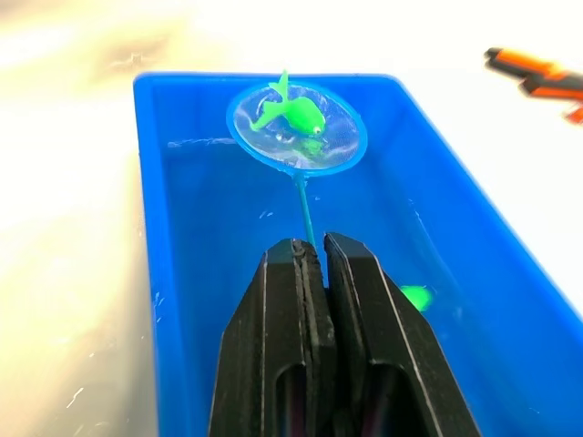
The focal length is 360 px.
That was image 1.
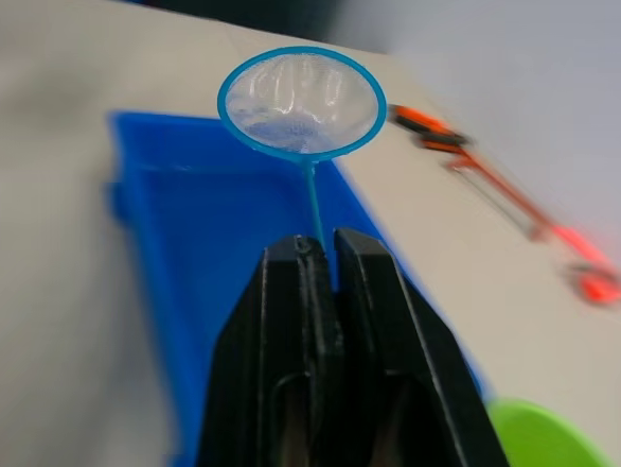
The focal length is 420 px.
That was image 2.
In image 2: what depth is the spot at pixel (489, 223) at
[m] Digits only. 0.629
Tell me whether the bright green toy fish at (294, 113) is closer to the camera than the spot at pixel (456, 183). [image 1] Yes.
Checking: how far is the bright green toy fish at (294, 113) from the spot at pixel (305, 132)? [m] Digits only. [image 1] 0.012
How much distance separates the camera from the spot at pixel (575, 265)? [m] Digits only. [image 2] 0.649
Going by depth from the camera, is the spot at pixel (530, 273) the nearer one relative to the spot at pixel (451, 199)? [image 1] Yes.
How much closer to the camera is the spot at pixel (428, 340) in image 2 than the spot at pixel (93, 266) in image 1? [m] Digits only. 0.163
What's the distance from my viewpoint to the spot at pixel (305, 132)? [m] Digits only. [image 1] 0.199
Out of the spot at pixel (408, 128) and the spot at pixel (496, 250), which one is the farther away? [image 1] spot at pixel (408, 128)
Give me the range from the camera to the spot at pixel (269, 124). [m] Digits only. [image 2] 0.187
